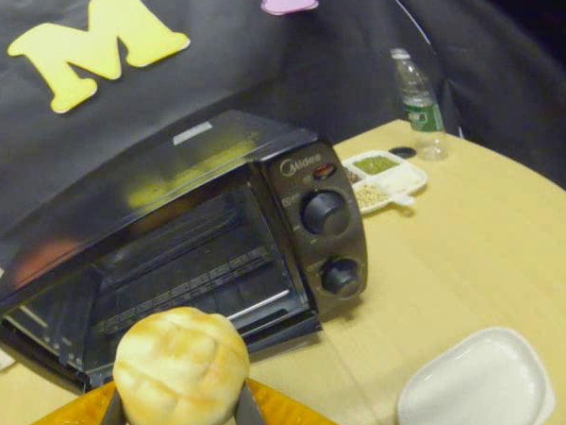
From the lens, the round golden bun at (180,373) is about 104 millimetres away.
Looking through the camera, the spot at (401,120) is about 795 millimetres away.
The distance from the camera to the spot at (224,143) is 270 millimetres.
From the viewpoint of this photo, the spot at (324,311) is 288 millimetres away.
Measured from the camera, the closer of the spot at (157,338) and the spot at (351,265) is the spot at (157,338).
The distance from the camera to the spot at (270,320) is 281 millimetres.
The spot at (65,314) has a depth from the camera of 235 millimetres.
